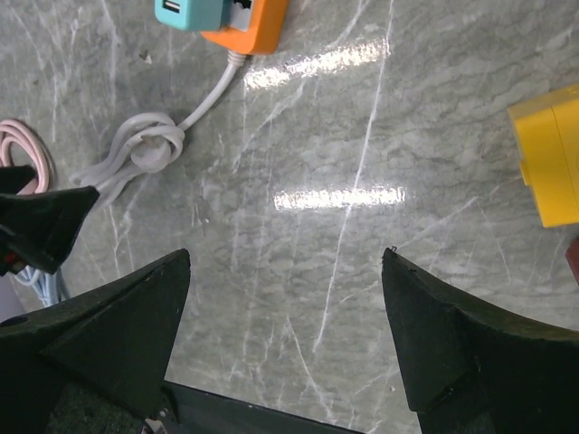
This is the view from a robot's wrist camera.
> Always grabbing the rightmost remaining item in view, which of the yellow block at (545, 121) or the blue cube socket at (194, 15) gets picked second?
the blue cube socket
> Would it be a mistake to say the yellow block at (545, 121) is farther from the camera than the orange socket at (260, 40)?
yes
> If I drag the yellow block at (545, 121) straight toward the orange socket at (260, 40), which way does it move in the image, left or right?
left
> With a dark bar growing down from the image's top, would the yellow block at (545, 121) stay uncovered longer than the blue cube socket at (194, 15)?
yes
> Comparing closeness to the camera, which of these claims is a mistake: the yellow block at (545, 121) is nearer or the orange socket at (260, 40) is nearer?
the orange socket is nearer
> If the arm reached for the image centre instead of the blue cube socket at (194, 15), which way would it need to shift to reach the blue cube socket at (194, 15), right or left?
left
